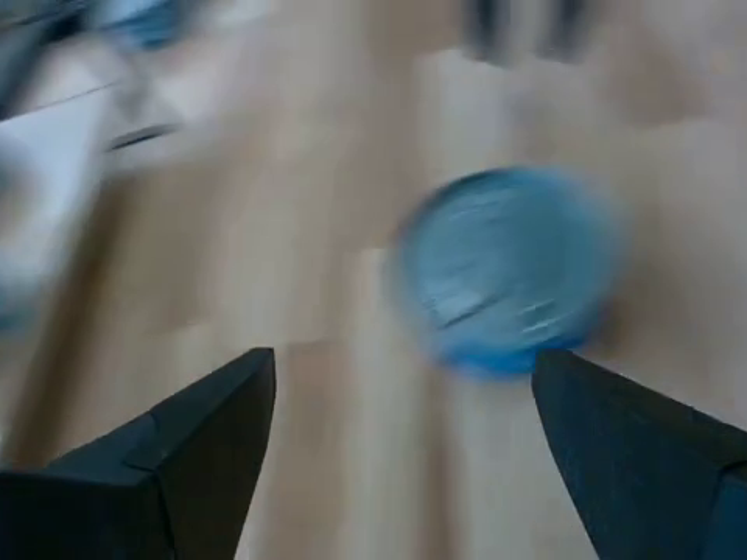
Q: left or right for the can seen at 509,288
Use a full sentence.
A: To reach the can seen at 509,288, the hand has to go right.
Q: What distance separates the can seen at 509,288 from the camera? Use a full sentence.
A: The can seen at 509,288 lies at roughly 7.5 inches from the camera.
